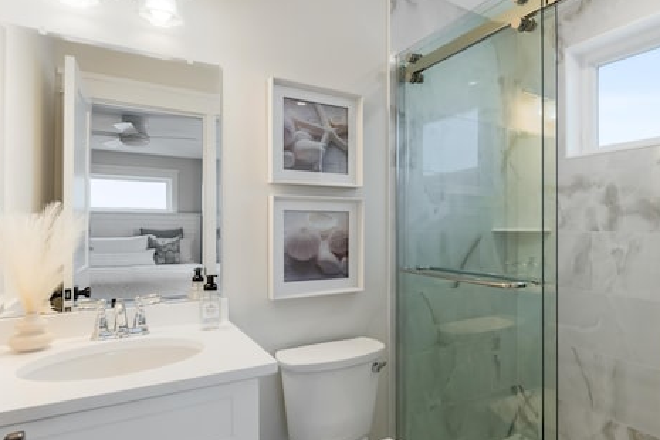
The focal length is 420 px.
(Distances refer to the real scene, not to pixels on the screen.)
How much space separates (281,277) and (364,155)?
65 cm

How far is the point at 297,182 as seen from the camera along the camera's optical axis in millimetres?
1723

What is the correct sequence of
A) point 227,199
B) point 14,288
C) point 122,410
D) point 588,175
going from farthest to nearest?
point 588,175 → point 227,199 → point 14,288 → point 122,410

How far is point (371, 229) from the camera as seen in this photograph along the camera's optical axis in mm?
1929

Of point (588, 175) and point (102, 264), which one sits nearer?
point (102, 264)

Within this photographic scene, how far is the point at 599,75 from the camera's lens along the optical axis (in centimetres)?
205

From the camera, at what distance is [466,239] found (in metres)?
1.73

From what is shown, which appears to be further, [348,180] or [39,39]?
[348,180]

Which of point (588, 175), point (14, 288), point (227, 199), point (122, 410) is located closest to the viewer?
point (122, 410)

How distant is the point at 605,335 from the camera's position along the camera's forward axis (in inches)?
73.7

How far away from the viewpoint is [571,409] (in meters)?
2.03

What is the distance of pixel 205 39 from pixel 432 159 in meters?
1.03

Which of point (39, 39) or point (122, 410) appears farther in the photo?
point (39, 39)

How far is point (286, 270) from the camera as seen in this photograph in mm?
1721

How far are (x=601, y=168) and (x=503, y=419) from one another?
127 centimetres

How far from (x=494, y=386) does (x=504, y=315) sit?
306 mm

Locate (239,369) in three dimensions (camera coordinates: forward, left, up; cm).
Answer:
(112, 23, -39)

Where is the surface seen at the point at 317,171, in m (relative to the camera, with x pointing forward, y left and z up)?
(1.78, 0.05, 0.20)

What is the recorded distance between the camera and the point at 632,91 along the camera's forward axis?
1.88 metres

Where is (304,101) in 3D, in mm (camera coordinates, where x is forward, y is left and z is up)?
(1758, 98, 488)

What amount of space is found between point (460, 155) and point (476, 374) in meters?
0.93

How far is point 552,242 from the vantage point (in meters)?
1.31

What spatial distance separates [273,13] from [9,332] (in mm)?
1408
